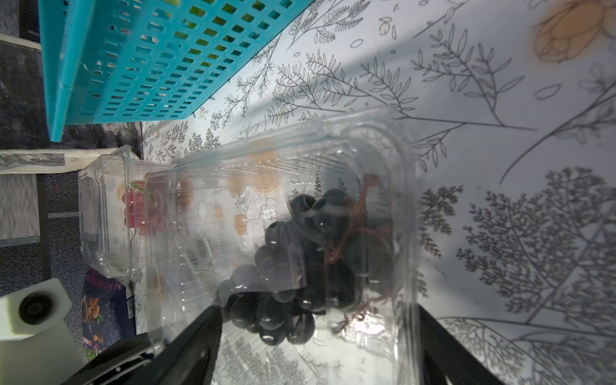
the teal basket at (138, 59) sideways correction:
Left 0.115 metres.
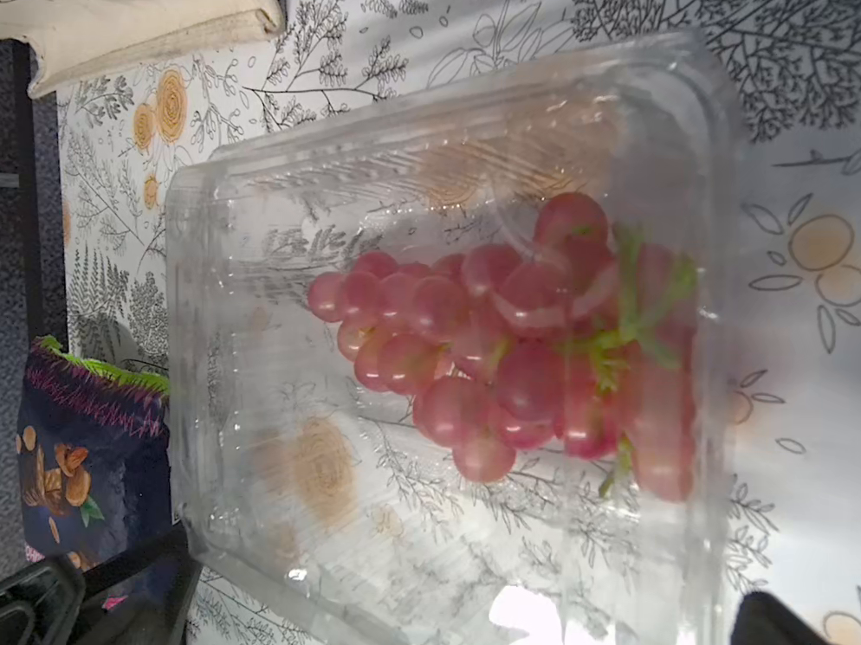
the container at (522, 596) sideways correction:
Right 0.026 metres.
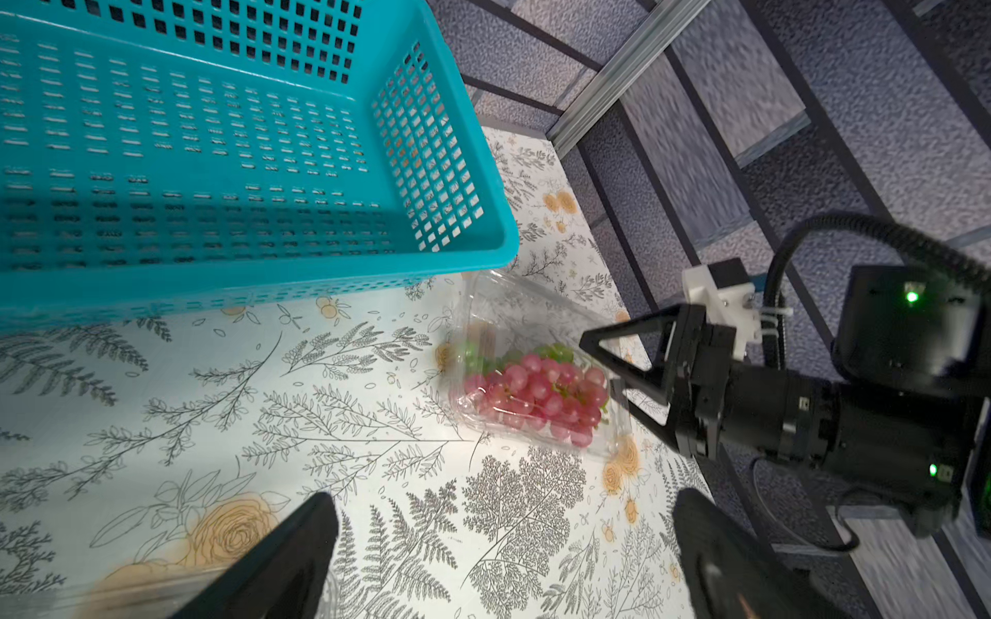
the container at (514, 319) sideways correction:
Right 0.015 metres.
